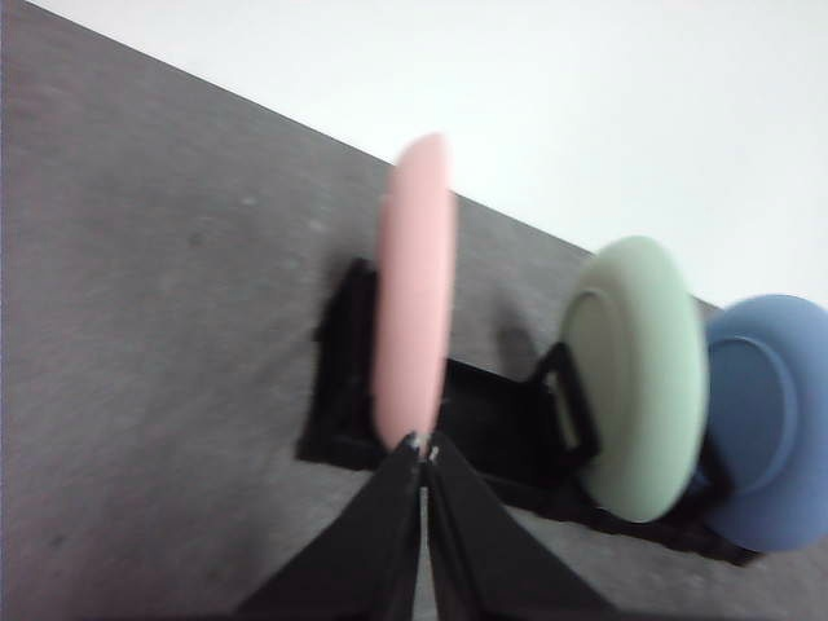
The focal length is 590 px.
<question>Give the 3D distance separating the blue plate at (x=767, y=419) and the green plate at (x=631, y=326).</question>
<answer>Roughly 155 millimetres.</answer>
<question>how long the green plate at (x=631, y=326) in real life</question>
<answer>Roughly 179 millimetres.</answer>
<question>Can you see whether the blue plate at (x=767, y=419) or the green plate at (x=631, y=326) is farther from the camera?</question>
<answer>The blue plate.</answer>
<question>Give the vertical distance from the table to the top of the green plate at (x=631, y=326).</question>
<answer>Roughly 192 millimetres.</answer>
